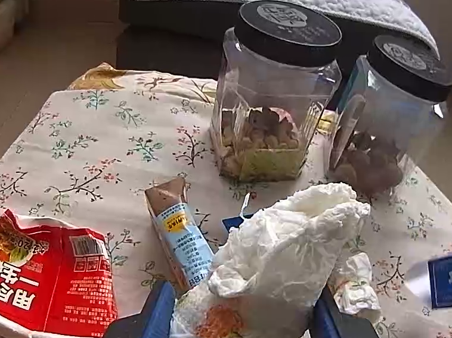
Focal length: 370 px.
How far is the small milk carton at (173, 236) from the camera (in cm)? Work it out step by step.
Actual span ~ 3.0 cm
Opposite edges: (161, 241), (198, 227)
Span in the image = sqrt((198 - 161)**2 + (241 - 227)**2) = 40 px
Depth = focal length * actual span / span in the image = 370 * 3.0 / 40 = 27.8 cm
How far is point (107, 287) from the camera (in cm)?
23.0
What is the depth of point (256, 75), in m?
0.29
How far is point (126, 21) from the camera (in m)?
0.59
